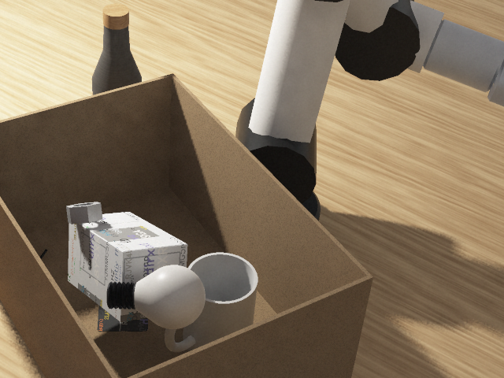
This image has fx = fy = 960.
Is the bulb at column 161, row 296 located more distant from the camera compared to the mug at column 220, row 286? Write 1 for yes and 0 for no. -> 0
How far off is the box at column 119, row 256 from whoever took this picture? I need it in cm. Say it as you would aloud. -> ninety centimetres
depth of the nut at column 84, row 213
I need it in cm. Say it as you would aloud. -> ninety-five centimetres
is pixel column 205, row 98 nearer to camera compared to pixel column 226, row 183
Write 1 for yes and 0 for no. -> 0
Is pixel column 473, row 290 further back in the scene than pixel column 137, row 277? Write 1 for yes and 0 for no. -> 1
Work out how far the nut at column 84, row 213 is from the bulb at column 161, row 296. I need it in cm. Say it as you would aloud. -> fifteen centimetres
Calculate the distance from pixel column 261, row 190 to the box at column 119, row 256. I need it in cm. Say it as you would aloud. -> eighteen centimetres
Please report the distance between the lens and pixel column 428, row 161. I need it in cm. Say it as you would aloud. -> one hundred thirty-one centimetres
